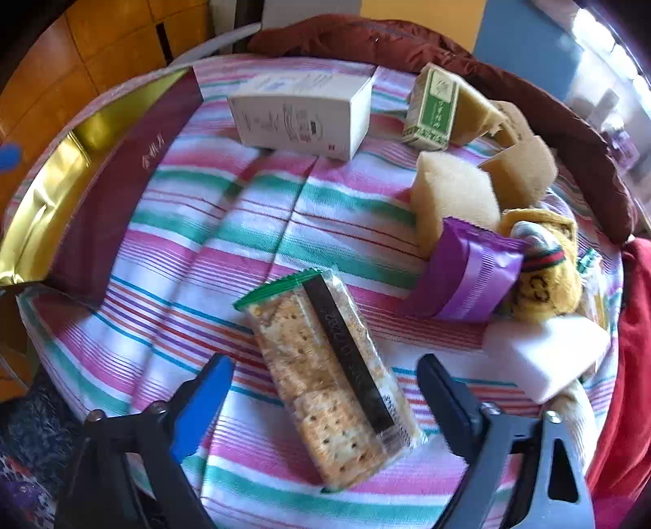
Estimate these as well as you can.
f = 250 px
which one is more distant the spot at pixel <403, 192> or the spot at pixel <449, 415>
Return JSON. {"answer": "spot at pixel <403, 192>"}
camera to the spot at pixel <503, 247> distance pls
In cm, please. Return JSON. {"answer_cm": 8.8}
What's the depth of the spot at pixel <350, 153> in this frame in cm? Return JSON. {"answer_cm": 15.9}
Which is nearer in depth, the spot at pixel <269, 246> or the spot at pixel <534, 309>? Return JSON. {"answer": "spot at pixel <534, 309>"}
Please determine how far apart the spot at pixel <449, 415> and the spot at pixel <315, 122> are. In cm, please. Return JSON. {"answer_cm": 17.5}
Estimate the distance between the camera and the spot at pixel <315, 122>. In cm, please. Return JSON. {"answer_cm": 14.0}
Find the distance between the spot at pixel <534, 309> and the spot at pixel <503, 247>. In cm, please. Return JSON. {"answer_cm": 4.1}
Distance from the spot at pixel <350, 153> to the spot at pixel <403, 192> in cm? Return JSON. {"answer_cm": 4.6}
